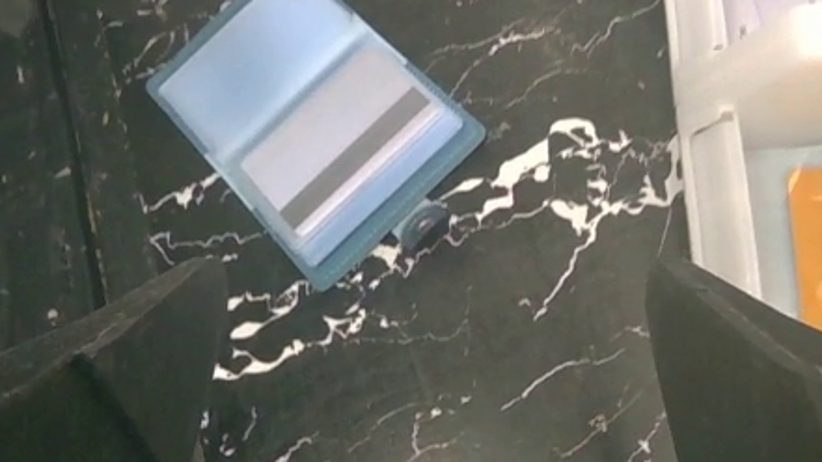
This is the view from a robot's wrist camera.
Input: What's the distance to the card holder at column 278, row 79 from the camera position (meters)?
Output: The card holder at column 278, row 79 sits about 0.399 m away.
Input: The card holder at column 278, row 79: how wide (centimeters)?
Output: Close to 10.3 cm.
